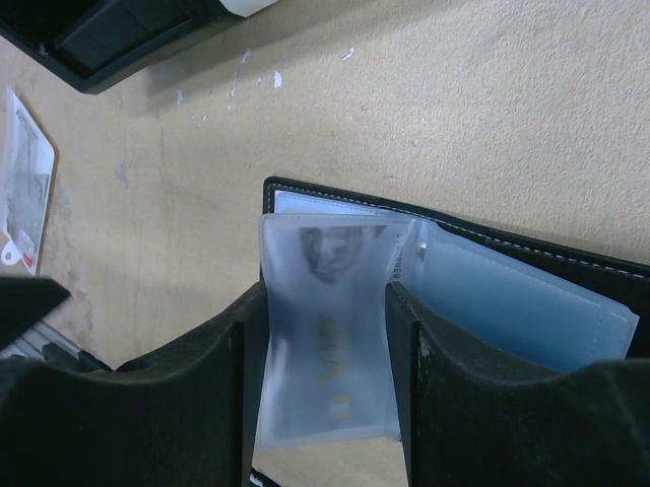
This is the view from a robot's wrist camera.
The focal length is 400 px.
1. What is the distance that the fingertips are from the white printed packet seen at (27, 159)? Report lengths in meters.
Roughly 0.334 m
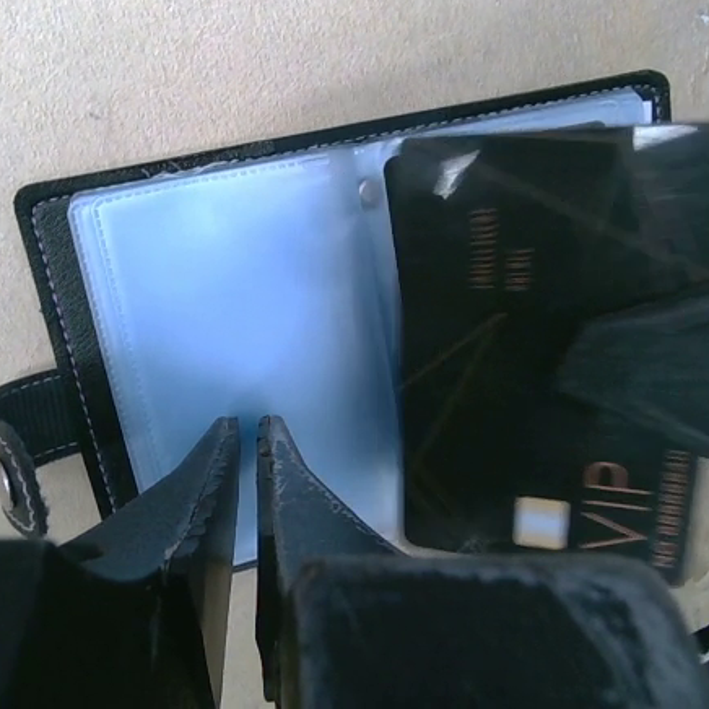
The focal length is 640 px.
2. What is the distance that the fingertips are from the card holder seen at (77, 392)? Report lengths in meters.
Roughly 0.040 m
